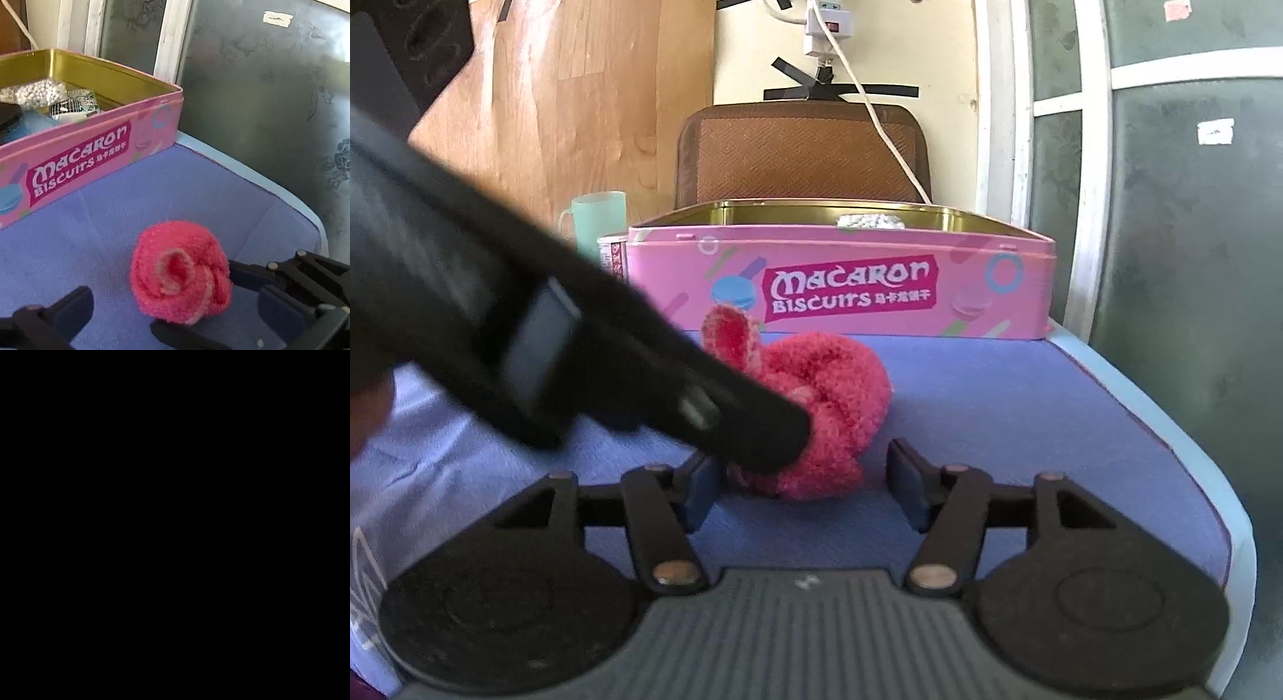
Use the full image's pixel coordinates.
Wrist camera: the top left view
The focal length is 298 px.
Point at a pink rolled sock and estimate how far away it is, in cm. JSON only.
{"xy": [180, 281], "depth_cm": 15.1}
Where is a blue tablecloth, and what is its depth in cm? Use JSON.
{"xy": [45, 261], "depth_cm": 18.3}
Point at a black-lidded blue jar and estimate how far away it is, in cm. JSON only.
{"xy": [7, 126], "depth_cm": 21.8}
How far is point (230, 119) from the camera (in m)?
0.424
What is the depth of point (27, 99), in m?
0.249
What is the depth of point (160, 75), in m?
0.425
